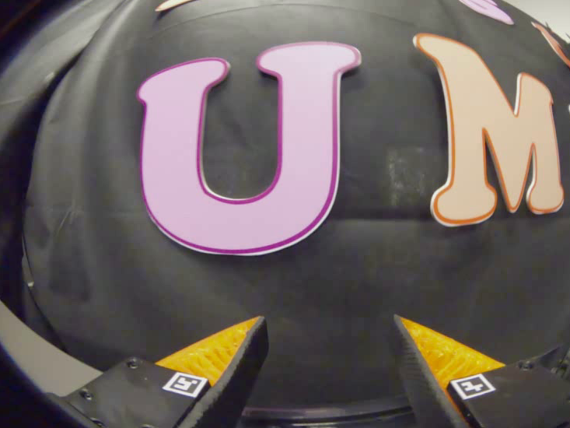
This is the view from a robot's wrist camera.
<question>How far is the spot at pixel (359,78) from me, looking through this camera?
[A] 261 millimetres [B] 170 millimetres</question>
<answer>[A]</answer>
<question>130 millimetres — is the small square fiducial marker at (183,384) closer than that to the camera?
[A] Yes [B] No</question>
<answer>[A]</answer>
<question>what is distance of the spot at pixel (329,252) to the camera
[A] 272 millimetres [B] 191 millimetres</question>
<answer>[A]</answer>
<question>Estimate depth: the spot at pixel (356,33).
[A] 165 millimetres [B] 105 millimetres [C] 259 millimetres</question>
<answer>[C]</answer>
